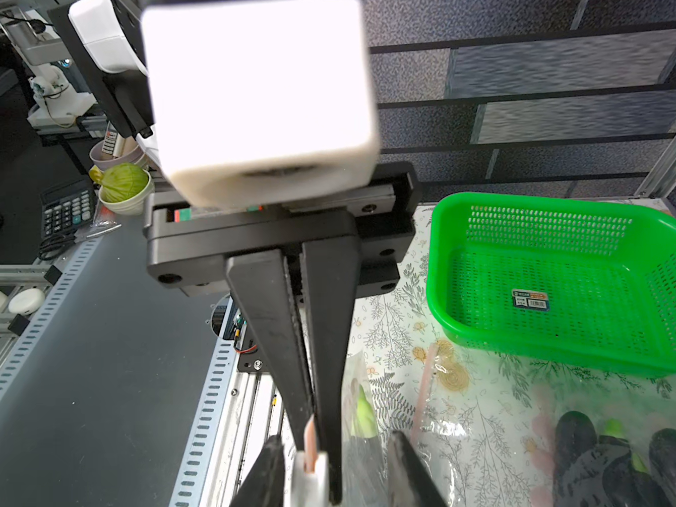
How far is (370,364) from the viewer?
522mm

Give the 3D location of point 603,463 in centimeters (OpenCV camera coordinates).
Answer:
(30.5, 22.6, 39.1)

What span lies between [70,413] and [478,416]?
1.987ft

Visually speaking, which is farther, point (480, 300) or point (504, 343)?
point (480, 300)

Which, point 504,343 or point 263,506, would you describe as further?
point 504,343

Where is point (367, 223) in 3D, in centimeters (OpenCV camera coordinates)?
(1.1, -1.1, 13.0)

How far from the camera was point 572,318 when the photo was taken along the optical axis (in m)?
0.543

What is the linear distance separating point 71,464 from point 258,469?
574 millimetres

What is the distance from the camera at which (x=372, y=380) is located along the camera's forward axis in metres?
0.507

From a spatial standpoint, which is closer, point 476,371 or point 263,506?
point 263,506

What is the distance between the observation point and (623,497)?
14.69 inches

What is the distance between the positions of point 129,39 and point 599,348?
59.0 cm

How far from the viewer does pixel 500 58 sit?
56.4cm

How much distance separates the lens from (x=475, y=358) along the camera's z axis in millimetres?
518

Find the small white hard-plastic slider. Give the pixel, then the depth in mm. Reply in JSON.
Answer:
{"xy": [307, 482], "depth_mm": 92}

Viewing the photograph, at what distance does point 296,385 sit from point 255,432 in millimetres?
429

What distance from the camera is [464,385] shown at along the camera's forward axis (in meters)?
0.495

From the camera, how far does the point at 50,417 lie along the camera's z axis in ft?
1.662
